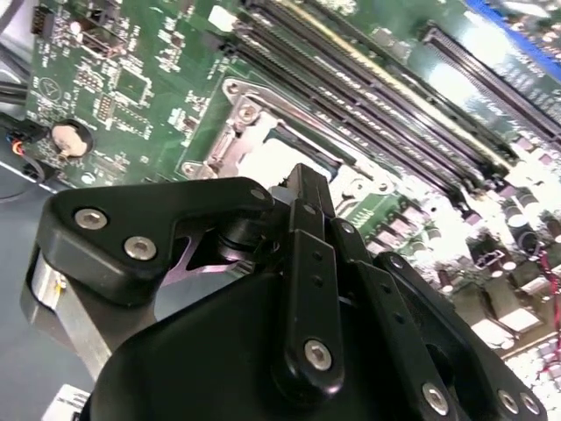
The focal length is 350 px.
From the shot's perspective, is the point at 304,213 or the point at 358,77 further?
the point at 358,77

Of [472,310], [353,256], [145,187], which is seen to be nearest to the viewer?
[145,187]

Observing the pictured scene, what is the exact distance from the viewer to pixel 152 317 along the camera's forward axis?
3.03 inches

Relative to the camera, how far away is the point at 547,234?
0.621 ft

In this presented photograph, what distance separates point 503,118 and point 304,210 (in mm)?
111

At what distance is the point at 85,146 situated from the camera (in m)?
0.197

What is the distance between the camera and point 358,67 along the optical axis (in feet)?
0.505

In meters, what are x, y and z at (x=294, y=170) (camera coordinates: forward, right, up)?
(0.155, 0.007, 0.016)

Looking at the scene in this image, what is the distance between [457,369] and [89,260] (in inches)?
3.79

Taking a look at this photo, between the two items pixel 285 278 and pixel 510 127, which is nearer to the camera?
pixel 285 278

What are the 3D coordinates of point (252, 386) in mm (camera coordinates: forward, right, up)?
(62, -5, -32)

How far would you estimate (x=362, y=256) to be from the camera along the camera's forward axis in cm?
11.6

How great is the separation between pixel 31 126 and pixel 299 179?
6.41 inches

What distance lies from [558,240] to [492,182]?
0.182 ft

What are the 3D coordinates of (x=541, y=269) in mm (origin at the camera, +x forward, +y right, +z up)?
(191, 146, -35)

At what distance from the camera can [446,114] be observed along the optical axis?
0.524 ft

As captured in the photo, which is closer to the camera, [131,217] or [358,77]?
[131,217]

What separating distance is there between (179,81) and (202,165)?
47 mm

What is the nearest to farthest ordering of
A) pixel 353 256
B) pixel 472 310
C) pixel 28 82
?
pixel 353 256 → pixel 28 82 → pixel 472 310

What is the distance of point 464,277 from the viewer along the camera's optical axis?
0.217 m

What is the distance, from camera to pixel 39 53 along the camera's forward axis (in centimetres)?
17.6

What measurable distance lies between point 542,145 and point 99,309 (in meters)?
0.193

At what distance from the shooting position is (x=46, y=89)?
0.187 meters
